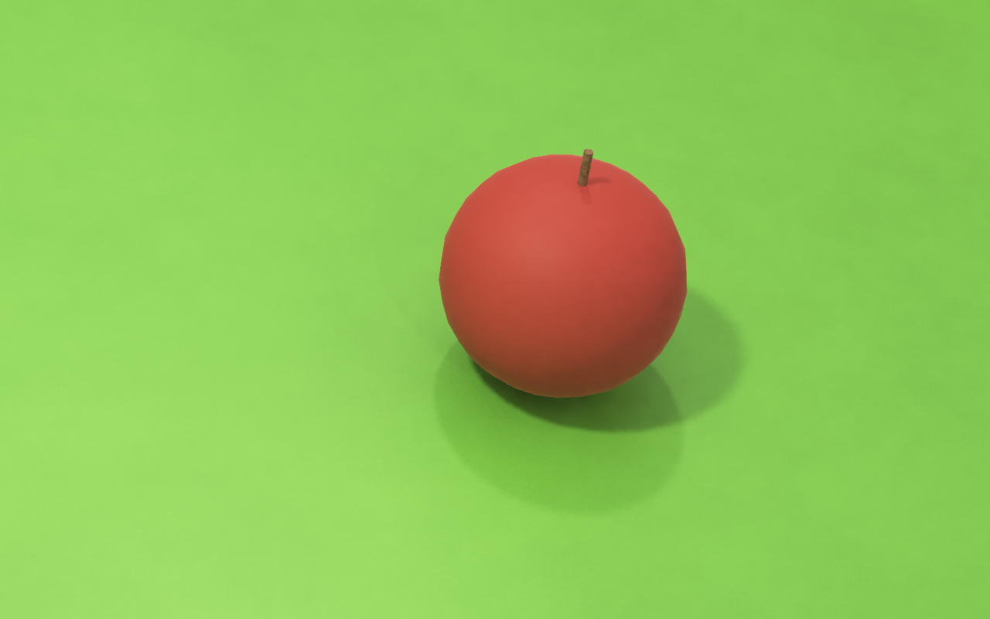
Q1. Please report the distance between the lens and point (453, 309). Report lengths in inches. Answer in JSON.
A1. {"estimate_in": 22}

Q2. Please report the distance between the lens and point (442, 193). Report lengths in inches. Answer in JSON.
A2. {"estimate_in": 25}

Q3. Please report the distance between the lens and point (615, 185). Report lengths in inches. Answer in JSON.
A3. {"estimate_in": 22}

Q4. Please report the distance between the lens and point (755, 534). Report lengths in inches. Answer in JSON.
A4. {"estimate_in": 22}

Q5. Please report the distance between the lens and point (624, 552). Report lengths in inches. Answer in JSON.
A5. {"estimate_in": 21}

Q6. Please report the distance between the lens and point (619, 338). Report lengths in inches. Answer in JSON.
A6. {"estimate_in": 22}

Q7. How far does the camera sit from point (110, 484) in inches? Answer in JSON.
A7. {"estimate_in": 21}

